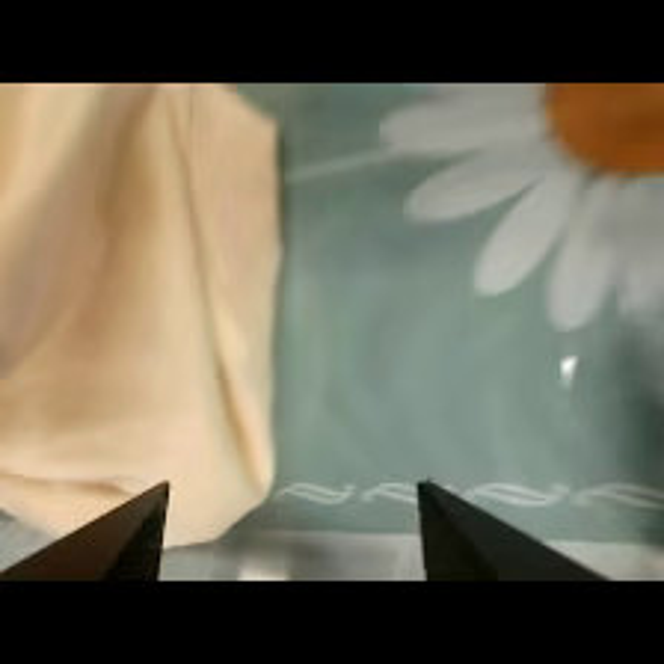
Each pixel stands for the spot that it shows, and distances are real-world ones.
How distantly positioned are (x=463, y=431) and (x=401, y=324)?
40 millimetres

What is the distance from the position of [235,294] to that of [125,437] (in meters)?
0.075

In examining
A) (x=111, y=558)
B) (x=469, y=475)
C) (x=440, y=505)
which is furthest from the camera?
(x=469, y=475)

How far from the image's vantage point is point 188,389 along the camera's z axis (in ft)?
0.771

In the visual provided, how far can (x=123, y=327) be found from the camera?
0.774 feet

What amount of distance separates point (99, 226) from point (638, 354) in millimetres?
165

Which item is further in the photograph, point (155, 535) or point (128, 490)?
point (128, 490)

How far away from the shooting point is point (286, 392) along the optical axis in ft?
0.747

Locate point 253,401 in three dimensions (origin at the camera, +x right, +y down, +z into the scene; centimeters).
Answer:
(-1.2, 1.1, 23.2)

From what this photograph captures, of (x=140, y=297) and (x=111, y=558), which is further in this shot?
(x=140, y=297)

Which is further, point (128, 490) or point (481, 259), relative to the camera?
point (128, 490)

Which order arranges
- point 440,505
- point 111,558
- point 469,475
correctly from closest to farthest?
point 111,558, point 440,505, point 469,475

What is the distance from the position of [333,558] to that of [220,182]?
0.476 ft

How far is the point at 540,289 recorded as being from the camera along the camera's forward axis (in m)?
0.183

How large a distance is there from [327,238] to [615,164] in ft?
0.247

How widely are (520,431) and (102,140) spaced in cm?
15.2

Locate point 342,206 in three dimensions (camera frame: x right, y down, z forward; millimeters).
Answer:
(15, -46, 190)

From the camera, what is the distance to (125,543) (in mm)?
154

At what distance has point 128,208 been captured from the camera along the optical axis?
21.3 cm

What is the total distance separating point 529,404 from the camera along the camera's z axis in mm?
200

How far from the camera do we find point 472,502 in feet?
0.735

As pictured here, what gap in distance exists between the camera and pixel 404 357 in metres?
0.206

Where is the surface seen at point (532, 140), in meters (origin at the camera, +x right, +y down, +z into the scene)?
(0.060, -0.056, 0.167)
